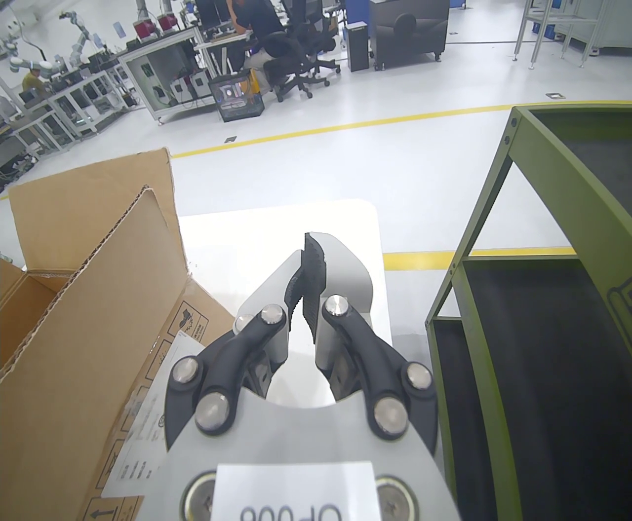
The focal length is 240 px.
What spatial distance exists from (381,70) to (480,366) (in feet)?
11.343

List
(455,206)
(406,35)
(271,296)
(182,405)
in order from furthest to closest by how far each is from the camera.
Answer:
(406,35) > (455,206) > (271,296) > (182,405)

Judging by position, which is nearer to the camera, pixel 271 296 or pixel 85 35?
pixel 271 296

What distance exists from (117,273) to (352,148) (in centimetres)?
190.1

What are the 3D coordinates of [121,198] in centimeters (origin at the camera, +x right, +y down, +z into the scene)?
(-18.8, -5.9, 24.0)

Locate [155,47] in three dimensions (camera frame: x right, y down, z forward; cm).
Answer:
(-180.8, -256.3, 271.2)

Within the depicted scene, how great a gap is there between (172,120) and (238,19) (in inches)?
63.32

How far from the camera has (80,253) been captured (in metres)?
0.278

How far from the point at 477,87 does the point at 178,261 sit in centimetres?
293.9

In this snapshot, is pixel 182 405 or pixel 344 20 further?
pixel 344 20

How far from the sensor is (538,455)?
1.052 feet

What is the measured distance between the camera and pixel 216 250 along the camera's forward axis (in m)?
0.492

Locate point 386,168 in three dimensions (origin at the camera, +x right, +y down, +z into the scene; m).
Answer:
(0.542, -0.572, 1.540)

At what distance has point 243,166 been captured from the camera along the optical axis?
1973 millimetres

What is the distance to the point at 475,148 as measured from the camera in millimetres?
1476

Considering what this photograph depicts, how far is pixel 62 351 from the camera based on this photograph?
0.360 feet

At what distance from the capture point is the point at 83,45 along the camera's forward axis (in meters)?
3.529

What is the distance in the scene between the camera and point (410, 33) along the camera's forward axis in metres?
2.427

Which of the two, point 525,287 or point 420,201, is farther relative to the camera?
point 420,201

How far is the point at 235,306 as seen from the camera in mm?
398

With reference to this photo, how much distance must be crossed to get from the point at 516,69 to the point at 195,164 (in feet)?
10.971

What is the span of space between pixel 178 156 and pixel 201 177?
65.7 cm

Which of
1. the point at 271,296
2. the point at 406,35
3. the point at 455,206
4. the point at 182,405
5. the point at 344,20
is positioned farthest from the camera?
the point at 344,20
